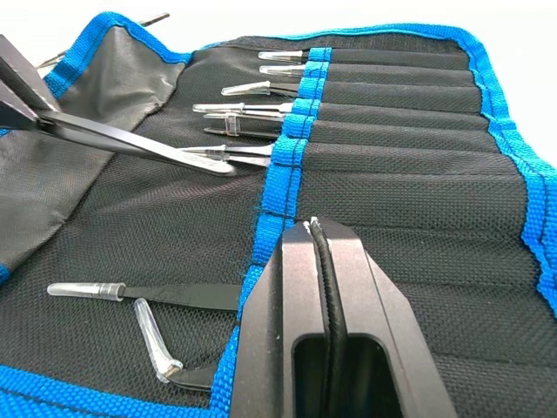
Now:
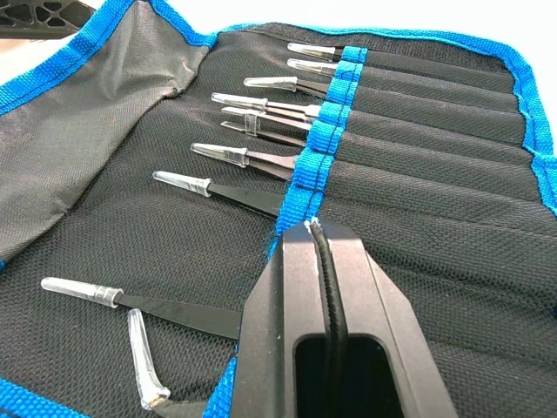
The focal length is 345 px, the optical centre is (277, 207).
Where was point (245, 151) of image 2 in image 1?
[225, 147]
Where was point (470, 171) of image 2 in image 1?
[429, 137]
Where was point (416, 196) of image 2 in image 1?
[381, 162]
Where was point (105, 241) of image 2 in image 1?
[102, 240]
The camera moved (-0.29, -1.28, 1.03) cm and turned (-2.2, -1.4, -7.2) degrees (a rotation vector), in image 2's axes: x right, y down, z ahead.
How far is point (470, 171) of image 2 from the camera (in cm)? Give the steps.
In image 1: (429, 137)
Lens distortion: small
Without the rotation = (429, 137) rotated by (2.2, 1.4, 7.2) degrees = (449, 143)
Shift in y = 143 - 171 = -28 px
Pixels from centre = 143 - 207 = -64 px
Depth = (focal length * move down - pixels from centre * move ahead) / shift = (345 * (-1.28) - (-64) * 1.03) / (-28) = (-441.6 - (-65.92)) / (-28) = -375.68 / (-28) = 13.4 cm
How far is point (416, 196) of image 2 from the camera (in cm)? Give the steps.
In image 1: (381, 162)
Lens distortion: small
Without the rotation = (381, 162) rotated by (2.2, 1.4, 7.2) degrees = (397, 162)
Shift in y = 162 - 196 = -34 px
Pixels from centre = 162 - 207 = -45 px
Depth = (focal length * move down - pixels from centre * move ahead) / shift = (345 * (-1.28) - (-45) * 1.03) / (-34) = (-441.6 - (-46.35)) / (-34) = -395.25 / (-34) = 11.6 cm
